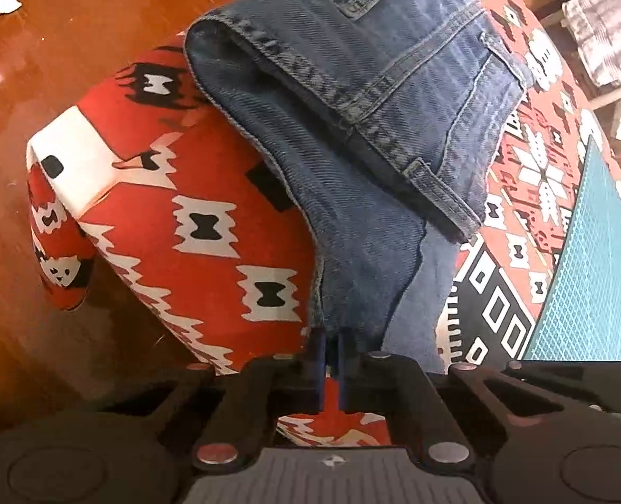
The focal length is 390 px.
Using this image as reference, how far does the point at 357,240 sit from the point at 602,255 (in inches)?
15.48

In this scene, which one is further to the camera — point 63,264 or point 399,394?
point 63,264

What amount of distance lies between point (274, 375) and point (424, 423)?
0.042 metres

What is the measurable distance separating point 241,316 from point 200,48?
131mm

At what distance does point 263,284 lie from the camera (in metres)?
0.190

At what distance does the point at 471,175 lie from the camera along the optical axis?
0.740ft

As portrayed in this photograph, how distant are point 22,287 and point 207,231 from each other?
562 mm

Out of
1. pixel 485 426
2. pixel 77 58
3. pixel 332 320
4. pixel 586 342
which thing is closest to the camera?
pixel 485 426

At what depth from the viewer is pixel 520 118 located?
0.329 metres

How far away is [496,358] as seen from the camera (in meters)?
0.266

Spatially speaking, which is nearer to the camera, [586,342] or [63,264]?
[63,264]

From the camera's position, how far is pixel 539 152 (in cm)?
33.6

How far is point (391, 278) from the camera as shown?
180 millimetres

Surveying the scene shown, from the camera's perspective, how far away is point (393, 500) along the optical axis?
5.0 cm

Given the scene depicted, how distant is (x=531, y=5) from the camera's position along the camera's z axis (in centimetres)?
110.6

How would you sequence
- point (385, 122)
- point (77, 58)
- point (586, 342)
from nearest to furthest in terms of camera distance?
point (385, 122)
point (586, 342)
point (77, 58)

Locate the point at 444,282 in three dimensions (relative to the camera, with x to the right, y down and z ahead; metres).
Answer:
(0.071, 0.016, 0.201)

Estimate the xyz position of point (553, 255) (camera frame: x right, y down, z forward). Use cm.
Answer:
(23.1, 0.3, 32.4)

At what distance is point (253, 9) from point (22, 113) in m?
0.647

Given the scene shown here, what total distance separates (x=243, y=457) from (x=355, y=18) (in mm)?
222

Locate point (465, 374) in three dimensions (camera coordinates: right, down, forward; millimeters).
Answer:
(38, 30, 88)

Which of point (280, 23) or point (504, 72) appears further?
point (504, 72)

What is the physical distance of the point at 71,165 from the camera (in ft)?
0.503
